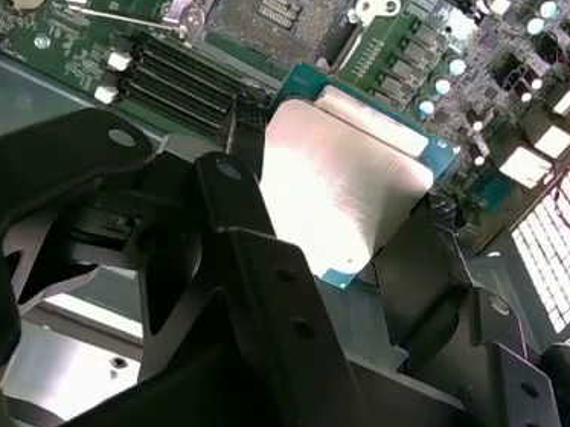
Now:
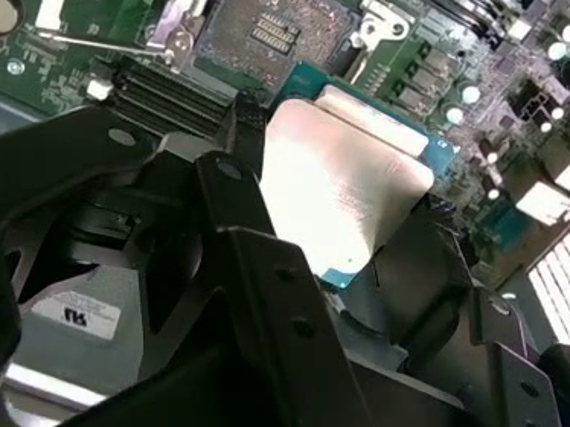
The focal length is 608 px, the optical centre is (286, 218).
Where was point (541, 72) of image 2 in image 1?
[522, 46]
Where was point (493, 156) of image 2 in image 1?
[478, 124]
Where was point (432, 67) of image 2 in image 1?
[422, 42]
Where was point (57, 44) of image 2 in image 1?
[80, 20]
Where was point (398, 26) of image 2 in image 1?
[391, 3]
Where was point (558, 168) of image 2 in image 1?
[537, 134]
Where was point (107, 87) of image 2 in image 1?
[126, 59]
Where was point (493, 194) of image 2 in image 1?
[479, 161]
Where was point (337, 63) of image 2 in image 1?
[335, 37]
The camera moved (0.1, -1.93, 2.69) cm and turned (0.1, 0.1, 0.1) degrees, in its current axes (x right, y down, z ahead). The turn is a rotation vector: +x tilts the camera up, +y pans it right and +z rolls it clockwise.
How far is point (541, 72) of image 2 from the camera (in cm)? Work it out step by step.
In image 1: (522, 46)
Lens distortion: small
Corrected for the turn = (522, 46) rotated by (-0.1, -0.1, -0.1) degrees = (520, 47)
Parallax in y = 47 − 72 = -25 px
Pixels from centre = 47 − 218 = -171 px
Depth = (focal length × move down − pixels from centre × move ahead) / parallax = (608 × (-1.93) − (-171) × 2.69) / (-25) = (-1173.44 − (-459.99)) / (-25) = -713.45 / (-25) = 28.5 cm
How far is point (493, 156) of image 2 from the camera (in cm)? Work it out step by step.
In image 1: (478, 124)
Lens distortion: small
Corrected for the turn = (478, 124) rotated by (-0.1, -0.1, -0.1) degrees = (477, 125)
Parallax in y = 125 − 156 = -31 px
Pixels from centre = 125 − 218 = -93 px
Depth = (focal length × move down − pixels from centre × move ahead) / parallax = (608 × (-1.93) − (-93) × 2.69) / (-31) = (-1173.44 − (-250.17)) / (-31) = -923.27 / (-31) = 29.8 cm
